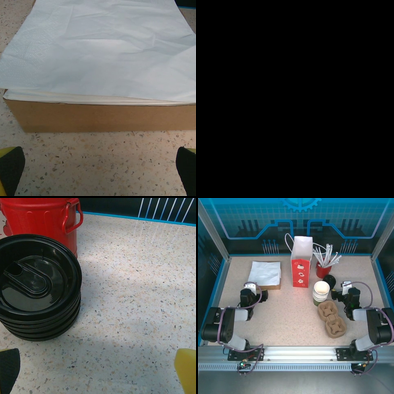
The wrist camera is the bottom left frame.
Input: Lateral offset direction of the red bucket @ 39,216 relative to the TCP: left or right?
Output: The red bucket @ 39,216? left.
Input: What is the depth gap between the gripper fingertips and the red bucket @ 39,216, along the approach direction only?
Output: The red bucket @ 39,216: 13.2 cm.
